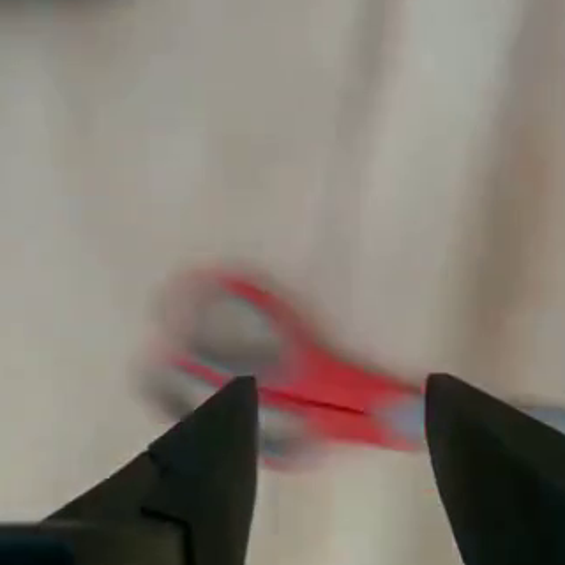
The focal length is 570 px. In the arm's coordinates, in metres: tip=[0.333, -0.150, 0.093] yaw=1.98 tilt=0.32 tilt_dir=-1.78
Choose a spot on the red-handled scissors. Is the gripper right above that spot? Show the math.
Red-handled scissors: pixel (237, 331)
Going straight down, the gripper lands at: (387, 301)
Error right in the image ≈ -0.059 m
Error up in the image ≈ -0.015 m
Image right, in the arm's axes = (cos(yaw), sin(yaw)) = (cos(1.98), sin(1.98)) = (-0.398, 0.917)
Image up, in the arm's axes = (-sin(yaw), cos(yaw)) = (-0.917, -0.398)
Move = error right × image right + error up × image up = -0.059 × (-0.398, 0.917) + (-0.015) × (-0.917, -0.398) = (0.037, -0.048) m
Target = tip + move = (0.333, -0.150) + (0.037, -0.048) = (0.370, -0.198) m
Length of the move = √(0.037² + (-0.048)²) = 0.061 m
Lined up (within 0.02 m)? 0.061 ≥ 0.02, so no
